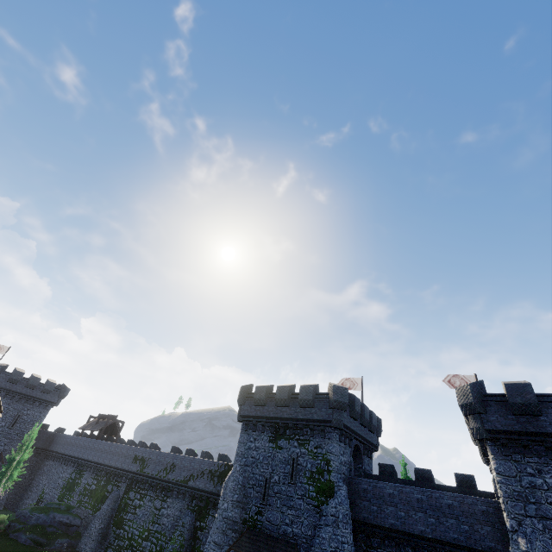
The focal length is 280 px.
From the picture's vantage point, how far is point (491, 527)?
16969mm

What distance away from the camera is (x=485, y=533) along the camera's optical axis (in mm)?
16953

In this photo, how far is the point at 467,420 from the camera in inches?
778

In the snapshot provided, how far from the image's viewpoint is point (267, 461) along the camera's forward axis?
2370 cm

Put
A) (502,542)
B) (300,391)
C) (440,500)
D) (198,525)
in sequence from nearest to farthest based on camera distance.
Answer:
(502,542)
(440,500)
(300,391)
(198,525)

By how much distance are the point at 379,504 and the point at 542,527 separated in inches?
374

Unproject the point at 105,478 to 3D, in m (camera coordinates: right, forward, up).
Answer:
(-22.76, 36.88, -27.02)

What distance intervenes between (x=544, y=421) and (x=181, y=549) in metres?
30.9

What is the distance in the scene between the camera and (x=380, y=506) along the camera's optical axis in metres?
20.2

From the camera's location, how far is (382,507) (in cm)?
2017

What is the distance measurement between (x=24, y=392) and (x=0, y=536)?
20580mm

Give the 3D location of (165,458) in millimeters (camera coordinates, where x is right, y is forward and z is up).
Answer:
(-13239, 32969, -21790)

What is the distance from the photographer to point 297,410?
24.5 metres

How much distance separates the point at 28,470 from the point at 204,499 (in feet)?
129

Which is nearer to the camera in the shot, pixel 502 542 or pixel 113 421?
pixel 502 542

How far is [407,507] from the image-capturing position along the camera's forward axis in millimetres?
19469

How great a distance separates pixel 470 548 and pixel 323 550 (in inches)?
354

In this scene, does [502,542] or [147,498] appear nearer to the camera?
[502,542]

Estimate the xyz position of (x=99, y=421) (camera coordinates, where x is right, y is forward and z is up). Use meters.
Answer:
(-29.94, 46.84, -24.67)

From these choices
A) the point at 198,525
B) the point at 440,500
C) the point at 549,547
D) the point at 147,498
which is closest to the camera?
the point at 549,547

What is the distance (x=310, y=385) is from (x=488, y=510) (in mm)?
13570

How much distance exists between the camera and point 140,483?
33.2m

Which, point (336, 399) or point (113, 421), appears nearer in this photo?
point (336, 399)
